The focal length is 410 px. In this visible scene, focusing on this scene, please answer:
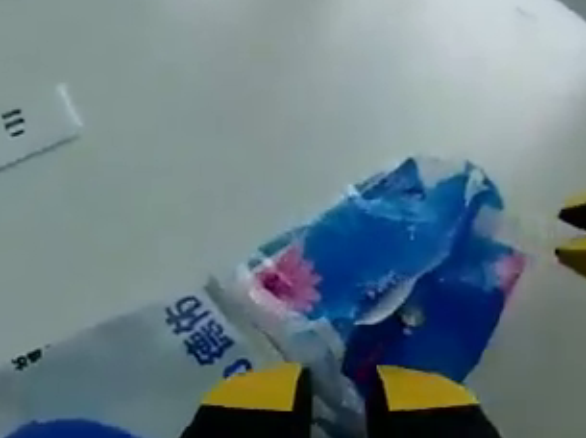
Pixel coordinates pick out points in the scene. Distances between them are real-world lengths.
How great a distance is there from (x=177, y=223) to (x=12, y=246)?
0.090 meters

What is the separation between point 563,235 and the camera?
0.781 feet

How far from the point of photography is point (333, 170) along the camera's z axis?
0.234 metres

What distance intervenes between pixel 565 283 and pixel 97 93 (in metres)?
0.326

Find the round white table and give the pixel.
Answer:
(300,54)

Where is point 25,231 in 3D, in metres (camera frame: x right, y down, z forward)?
(-0.137, 0.011, 0.175)

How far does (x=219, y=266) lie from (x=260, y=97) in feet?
0.405

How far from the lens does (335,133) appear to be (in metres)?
0.252

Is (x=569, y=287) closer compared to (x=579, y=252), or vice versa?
(x=579, y=252)

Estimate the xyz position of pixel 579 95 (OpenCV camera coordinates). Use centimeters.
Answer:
(33.7, -14.1, 37.9)

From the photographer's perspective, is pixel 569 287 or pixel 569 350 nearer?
pixel 569 350

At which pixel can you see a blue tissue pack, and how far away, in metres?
[406,258], 0.153 metres

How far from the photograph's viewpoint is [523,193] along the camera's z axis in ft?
0.837

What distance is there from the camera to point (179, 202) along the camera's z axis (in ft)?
0.667

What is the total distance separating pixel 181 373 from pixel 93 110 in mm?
168

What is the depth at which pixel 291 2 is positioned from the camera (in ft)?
1.127

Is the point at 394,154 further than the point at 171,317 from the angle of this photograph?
Yes

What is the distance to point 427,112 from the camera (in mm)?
285

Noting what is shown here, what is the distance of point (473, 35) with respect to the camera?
0.391 metres
